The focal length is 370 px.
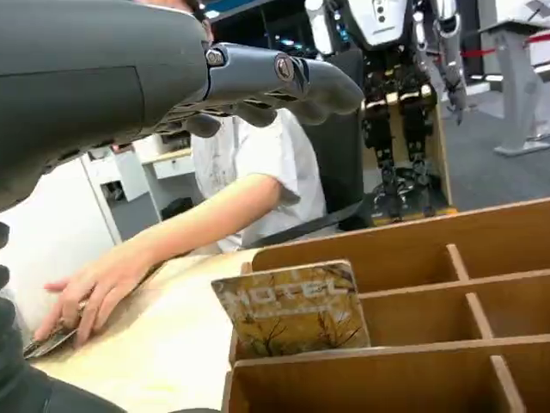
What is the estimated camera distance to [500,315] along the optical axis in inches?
5.87

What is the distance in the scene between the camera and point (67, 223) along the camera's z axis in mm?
534

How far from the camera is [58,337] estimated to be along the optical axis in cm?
42.5

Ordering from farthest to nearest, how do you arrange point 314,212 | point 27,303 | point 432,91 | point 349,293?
1. point 432,91
2. point 314,212
3. point 27,303
4. point 349,293

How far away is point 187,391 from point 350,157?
2.071 ft

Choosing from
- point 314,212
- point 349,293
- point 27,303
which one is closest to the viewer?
point 349,293

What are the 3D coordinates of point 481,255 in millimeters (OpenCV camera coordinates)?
(97, 23, 176)

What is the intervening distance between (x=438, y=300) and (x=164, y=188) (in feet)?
9.02

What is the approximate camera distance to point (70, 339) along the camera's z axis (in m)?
0.42

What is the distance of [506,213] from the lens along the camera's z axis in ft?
0.55

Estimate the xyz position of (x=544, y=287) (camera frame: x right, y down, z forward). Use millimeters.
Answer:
(103, 31, 143)

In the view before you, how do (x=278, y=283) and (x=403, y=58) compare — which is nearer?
(x=278, y=283)

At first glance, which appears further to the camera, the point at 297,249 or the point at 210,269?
the point at 210,269

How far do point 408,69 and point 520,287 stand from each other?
1.98 m

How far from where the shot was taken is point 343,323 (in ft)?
0.45

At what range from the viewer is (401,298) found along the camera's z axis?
0.15m

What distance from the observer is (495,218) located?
0.558ft

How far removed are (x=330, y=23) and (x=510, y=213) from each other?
1866mm

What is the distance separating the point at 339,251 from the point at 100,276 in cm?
35.7

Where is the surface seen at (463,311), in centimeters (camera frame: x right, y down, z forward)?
(7.5, 4.2, 14.9)

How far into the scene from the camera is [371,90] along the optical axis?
6.294ft

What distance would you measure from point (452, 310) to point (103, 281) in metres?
0.40

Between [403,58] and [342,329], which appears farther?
[403,58]
